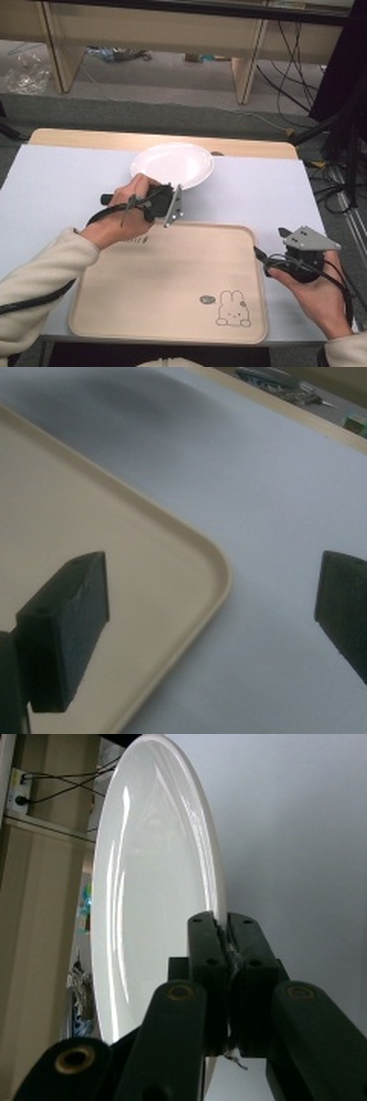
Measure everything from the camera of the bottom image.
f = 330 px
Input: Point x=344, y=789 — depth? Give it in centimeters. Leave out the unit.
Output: 18.2
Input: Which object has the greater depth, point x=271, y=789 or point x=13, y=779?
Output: point x=13, y=779
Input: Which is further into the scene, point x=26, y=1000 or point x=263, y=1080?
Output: point x=26, y=1000
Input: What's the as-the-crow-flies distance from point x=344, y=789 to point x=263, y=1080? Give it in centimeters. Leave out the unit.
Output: 17.4
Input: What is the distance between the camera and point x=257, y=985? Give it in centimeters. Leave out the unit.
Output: 7.8
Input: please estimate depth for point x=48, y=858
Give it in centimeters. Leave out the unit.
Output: 140.0
